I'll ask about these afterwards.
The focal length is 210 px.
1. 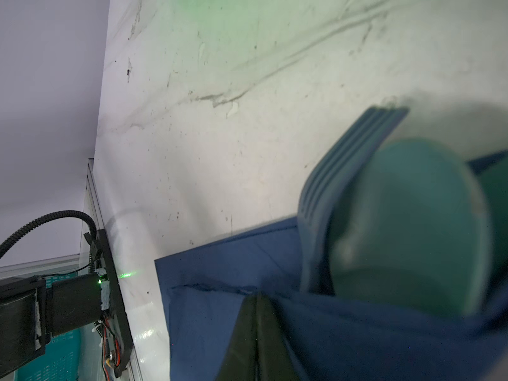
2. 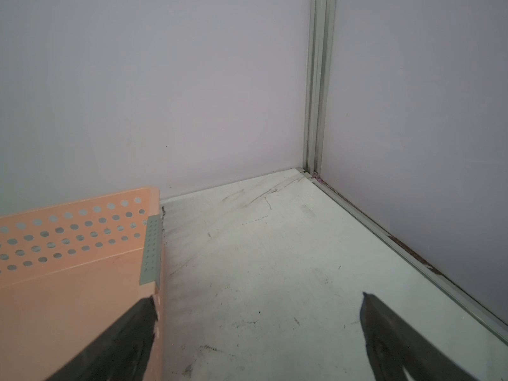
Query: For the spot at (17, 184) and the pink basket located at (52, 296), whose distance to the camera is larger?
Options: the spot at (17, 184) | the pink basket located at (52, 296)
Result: the spot at (17, 184)
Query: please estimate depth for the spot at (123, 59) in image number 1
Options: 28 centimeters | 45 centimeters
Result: 28 centimeters
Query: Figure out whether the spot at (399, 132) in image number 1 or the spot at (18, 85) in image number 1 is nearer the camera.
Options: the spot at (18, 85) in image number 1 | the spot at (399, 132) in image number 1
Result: the spot at (399, 132) in image number 1
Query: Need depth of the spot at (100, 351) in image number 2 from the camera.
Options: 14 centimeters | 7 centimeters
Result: 7 centimeters
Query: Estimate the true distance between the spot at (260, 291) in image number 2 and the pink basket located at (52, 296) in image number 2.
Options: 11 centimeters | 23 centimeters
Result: 23 centimeters
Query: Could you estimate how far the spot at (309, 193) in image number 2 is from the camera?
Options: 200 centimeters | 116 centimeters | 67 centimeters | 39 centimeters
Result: 39 centimeters
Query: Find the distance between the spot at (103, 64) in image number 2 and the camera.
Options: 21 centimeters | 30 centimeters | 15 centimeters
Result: 30 centimeters
